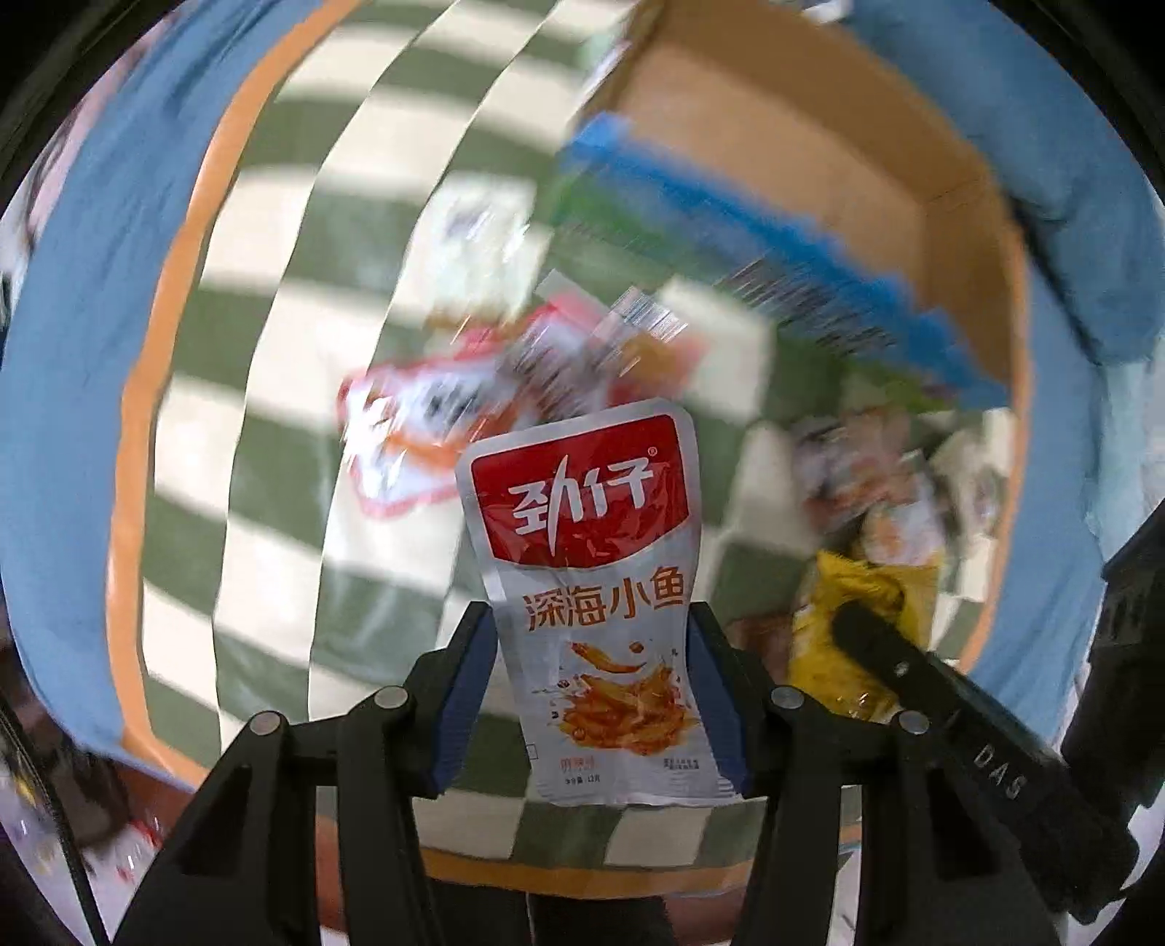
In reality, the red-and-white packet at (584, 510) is 2.2 inches wide.
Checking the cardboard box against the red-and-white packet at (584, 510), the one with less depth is the red-and-white packet.
